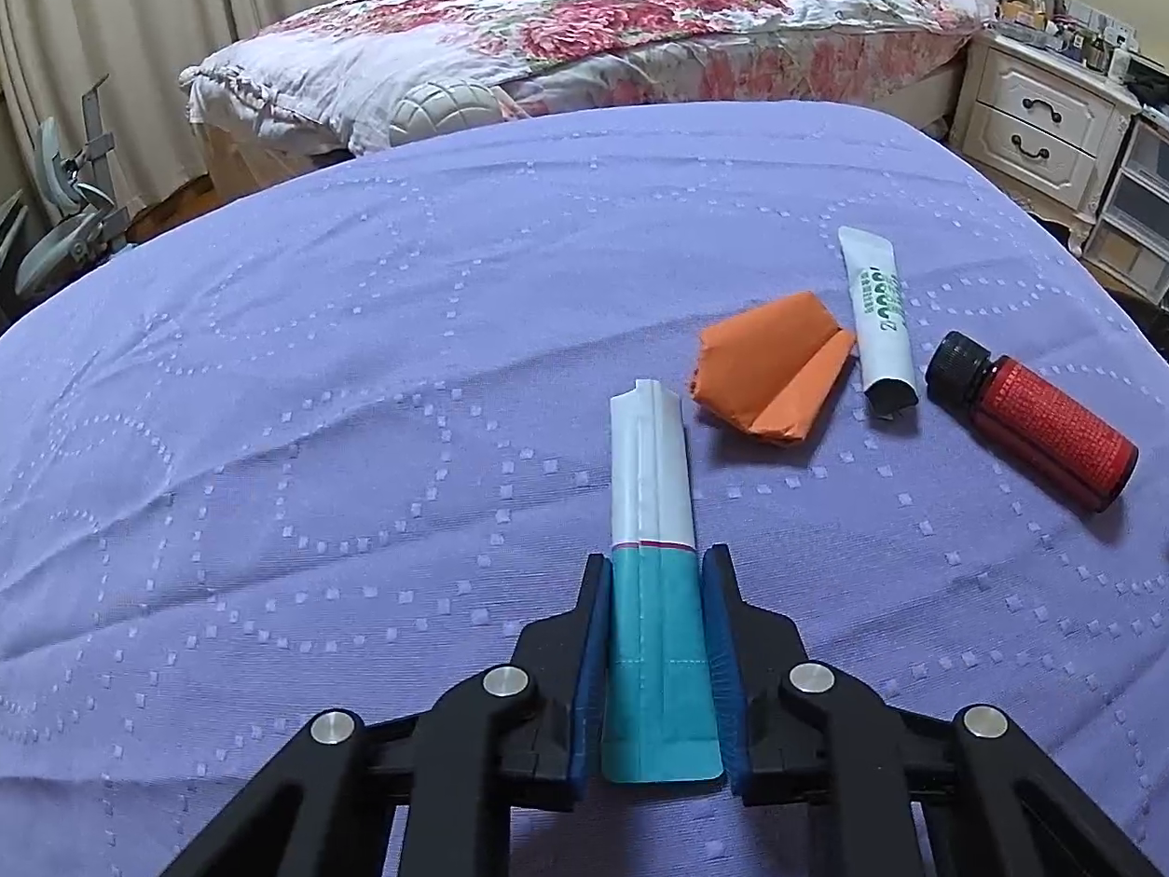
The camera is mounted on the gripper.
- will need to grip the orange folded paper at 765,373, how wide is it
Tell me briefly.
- Just about 3.9 cm.
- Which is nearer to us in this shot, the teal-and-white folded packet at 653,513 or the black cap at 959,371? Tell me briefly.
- That would be the teal-and-white folded packet.
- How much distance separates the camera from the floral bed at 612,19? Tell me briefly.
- That's 49.7 cm.
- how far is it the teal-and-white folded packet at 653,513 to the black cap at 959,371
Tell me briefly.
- 10.0 cm
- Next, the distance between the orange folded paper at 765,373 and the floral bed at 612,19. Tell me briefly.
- Straight line: 55.4 cm.
